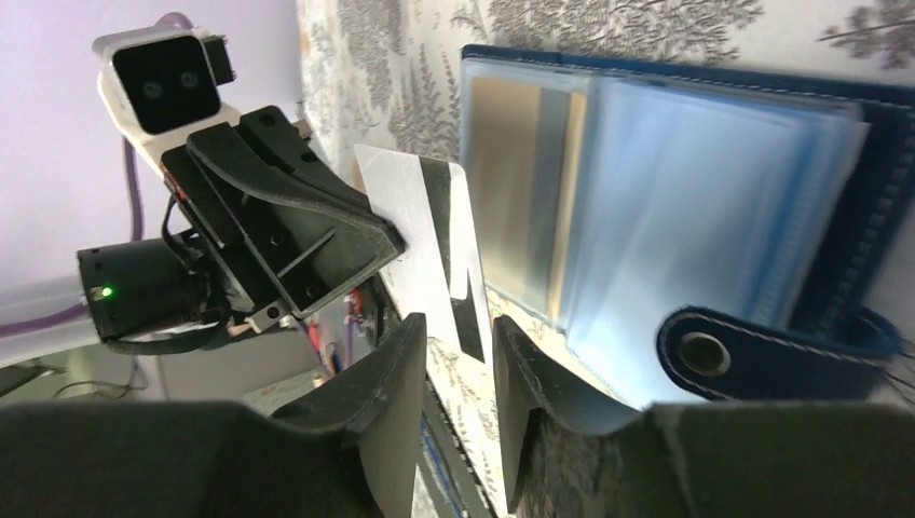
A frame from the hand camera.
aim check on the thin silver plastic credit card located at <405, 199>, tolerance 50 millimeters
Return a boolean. True
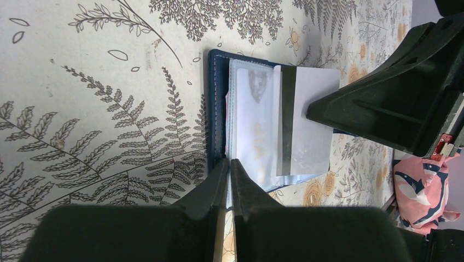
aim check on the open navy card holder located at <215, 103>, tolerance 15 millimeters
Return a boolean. False
